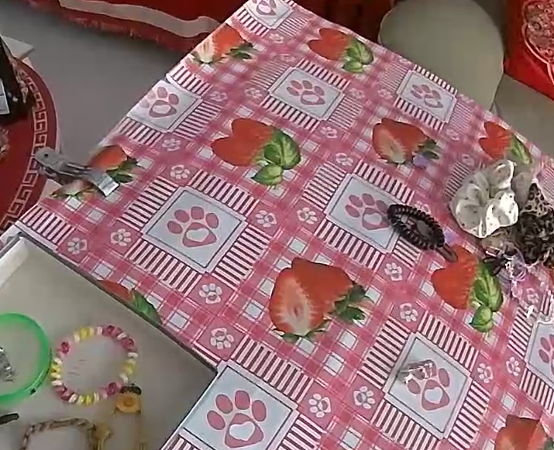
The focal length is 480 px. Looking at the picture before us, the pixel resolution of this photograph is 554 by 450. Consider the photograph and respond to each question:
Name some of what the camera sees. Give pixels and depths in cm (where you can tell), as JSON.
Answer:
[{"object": "pink strawberry tablecloth", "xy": [335, 254], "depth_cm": 45.1}, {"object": "black coil tie", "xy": [413, 227]}, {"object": "white scrunchie", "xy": [486, 200], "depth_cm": 49.5}, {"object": "small earring", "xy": [417, 372], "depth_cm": 40.2}, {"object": "shallow grey tray", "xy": [173, 355], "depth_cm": 35.9}, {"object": "leopard scrunchie", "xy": [545, 235]}]

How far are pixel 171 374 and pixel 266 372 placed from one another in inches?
3.08

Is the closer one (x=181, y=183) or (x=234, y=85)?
(x=181, y=183)

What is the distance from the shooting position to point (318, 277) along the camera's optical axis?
433mm

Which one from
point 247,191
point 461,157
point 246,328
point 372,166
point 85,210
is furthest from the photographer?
point 461,157

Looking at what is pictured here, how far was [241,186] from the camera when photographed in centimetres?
47.2

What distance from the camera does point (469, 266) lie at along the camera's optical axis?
1.573ft

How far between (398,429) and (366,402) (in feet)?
0.12

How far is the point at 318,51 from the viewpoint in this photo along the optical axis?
0.63 metres

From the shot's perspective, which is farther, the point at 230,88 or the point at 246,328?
the point at 230,88

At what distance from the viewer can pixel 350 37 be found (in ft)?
2.16

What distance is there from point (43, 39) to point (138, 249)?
129.3 cm

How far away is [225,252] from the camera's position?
428 mm

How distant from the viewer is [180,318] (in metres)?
0.39

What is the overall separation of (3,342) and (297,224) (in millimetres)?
288

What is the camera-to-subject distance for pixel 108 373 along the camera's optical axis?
342 mm

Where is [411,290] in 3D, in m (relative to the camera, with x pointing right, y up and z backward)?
(0.131, -0.055, -0.446)

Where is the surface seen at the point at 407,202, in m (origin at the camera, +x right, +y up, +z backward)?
(0.141, 0.029, -0.505)
